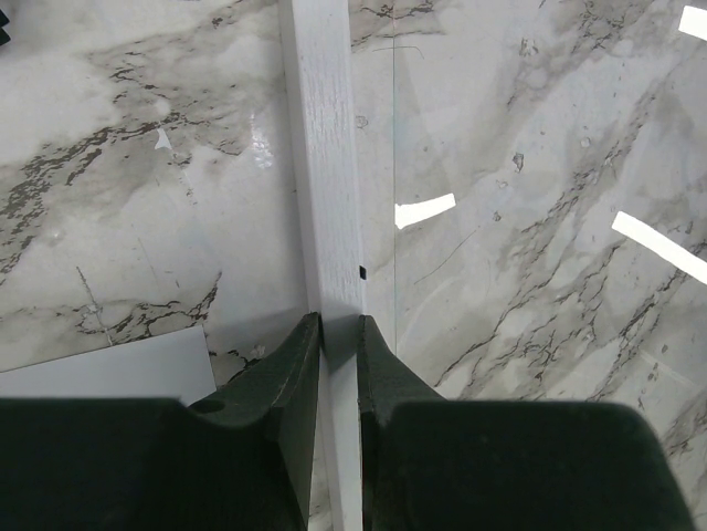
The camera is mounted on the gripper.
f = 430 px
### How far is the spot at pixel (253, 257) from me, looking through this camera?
Roughly 14.5 centimetres from the viewpoint.

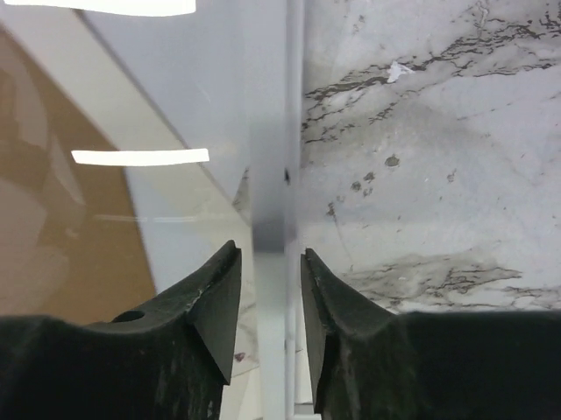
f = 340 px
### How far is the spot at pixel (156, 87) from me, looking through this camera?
Roughly 13.8 centimetres from the viewpoint.

